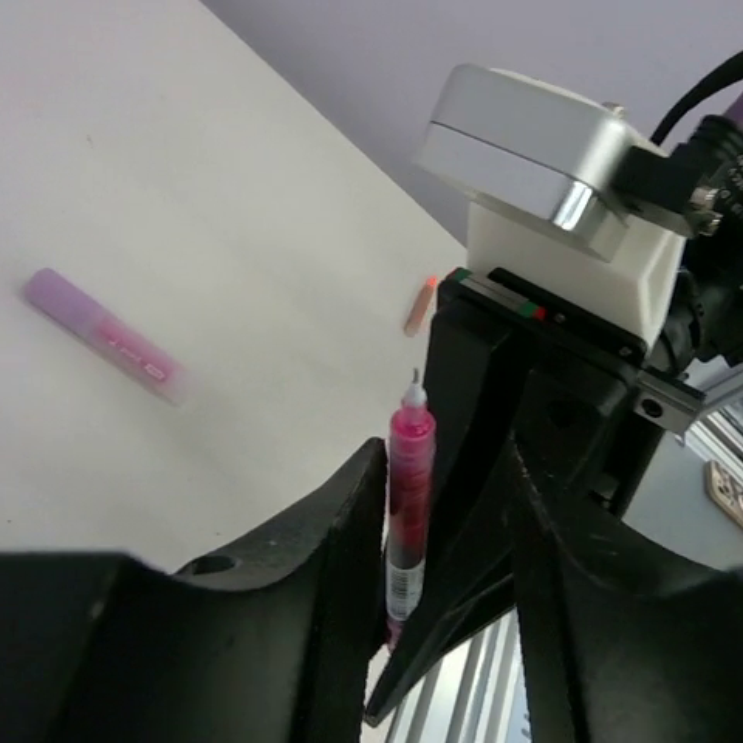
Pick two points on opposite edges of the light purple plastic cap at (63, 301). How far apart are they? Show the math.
Physical size: about 4.6 cm
Edges: (31, 278), (95, 324)
Size in pixels = sqrt((95 - 31)^2 + (324 - 278)^2) = 79 px
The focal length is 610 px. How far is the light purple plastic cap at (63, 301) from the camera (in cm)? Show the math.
Depth = focal length * physical size / size in pixels = 610 * 4.6 / 79 = 35.5 cm
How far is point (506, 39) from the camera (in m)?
0.671
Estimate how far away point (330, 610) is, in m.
0.072
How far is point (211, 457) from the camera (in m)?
0.404
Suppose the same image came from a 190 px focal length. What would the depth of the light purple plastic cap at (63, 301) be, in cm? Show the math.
Depth = focal length * physical size / size in pixels = 190 * 4.6 / 79 = 11.1 cm
